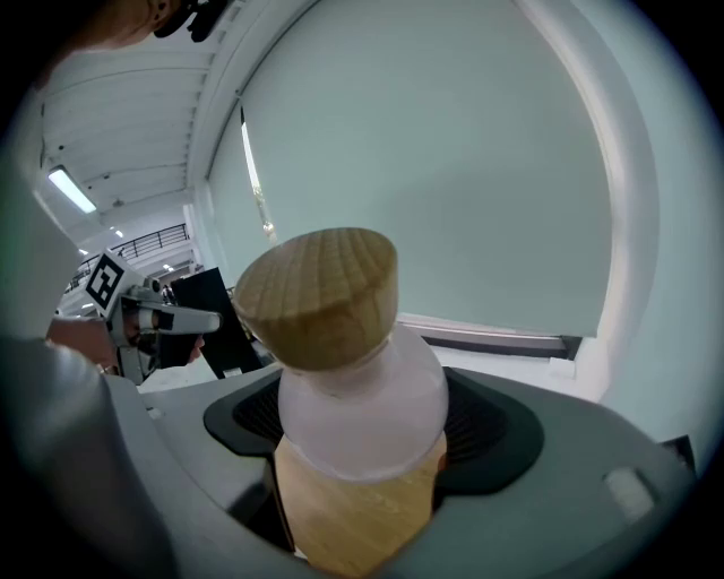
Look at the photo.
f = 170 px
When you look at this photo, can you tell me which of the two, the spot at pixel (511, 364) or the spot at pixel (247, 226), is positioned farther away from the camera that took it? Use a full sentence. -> When the spot at pixel (511, 364) and the spot at pixel (247, 226) are compared by camera distance, the farther is the spot at pixel (247, 226).
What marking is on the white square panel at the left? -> It has a black-and-white square marker pattern, like a fiducial tag.
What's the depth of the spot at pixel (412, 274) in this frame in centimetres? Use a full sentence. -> The camera depth at the spot at pixel (412, 274) is 62.0 cm.
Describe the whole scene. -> A gripper with dark pads holds a pale, rounded object with a wooden top, above a wooden surface. Behind it is a large arched window covered by a pale shade. To the left, another gripper-like device with a square marker is visible in a bright white room with ceiling lights and a railing.
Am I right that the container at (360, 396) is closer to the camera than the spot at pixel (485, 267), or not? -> Yes.
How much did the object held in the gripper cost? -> The photo can't show its price.
